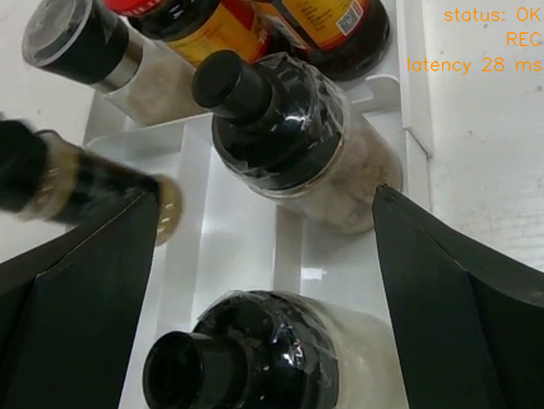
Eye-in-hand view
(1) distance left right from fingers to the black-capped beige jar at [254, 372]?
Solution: left: 0.4 cm
